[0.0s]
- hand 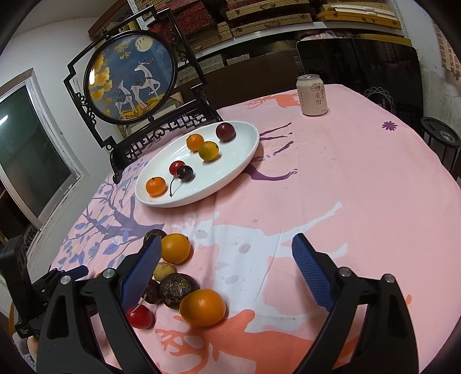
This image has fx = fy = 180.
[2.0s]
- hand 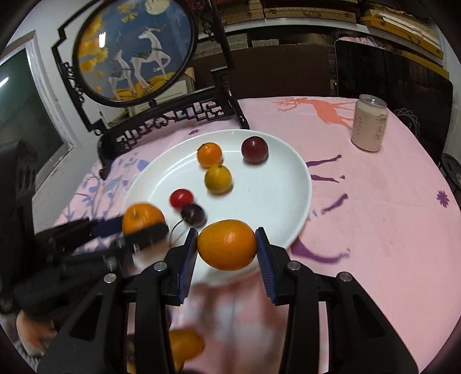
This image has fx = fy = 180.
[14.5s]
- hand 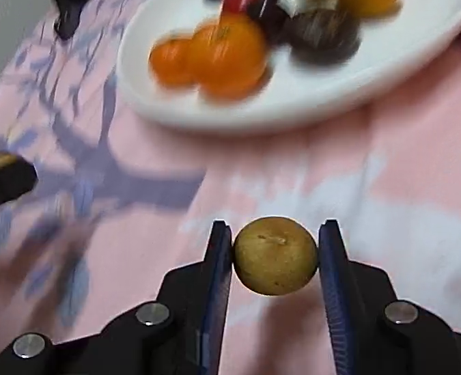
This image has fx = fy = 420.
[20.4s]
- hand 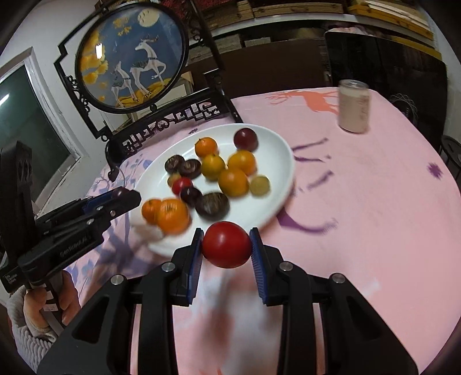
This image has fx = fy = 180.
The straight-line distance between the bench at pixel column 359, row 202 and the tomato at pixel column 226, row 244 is 18 cm.
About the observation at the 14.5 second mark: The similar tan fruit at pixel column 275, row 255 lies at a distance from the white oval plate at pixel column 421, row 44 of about 11 cm.
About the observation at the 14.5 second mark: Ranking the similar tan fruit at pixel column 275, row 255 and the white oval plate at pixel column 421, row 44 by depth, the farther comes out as the white oval plate.
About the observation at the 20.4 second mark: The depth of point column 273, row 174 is 24 cm.
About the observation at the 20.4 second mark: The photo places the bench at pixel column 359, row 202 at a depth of 17 cm.
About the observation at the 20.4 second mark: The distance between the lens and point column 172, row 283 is 7 cm.
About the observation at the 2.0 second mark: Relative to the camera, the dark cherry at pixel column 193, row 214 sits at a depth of 20 cm.
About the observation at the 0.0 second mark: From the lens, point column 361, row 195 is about 16 cm away.
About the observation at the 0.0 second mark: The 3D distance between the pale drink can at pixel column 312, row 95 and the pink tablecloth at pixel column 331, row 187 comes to 24 cm.
